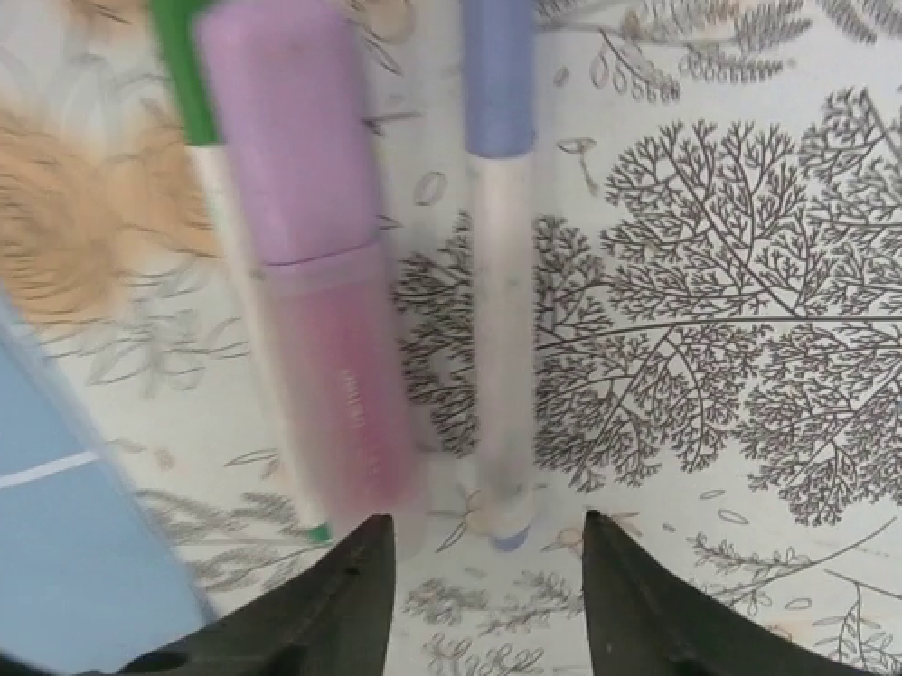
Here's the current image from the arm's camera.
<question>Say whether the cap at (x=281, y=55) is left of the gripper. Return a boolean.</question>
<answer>True</answer>
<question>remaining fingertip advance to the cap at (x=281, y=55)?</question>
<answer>1.3in</answer>
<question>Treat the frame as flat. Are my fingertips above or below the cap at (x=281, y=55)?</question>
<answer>Below</answer>
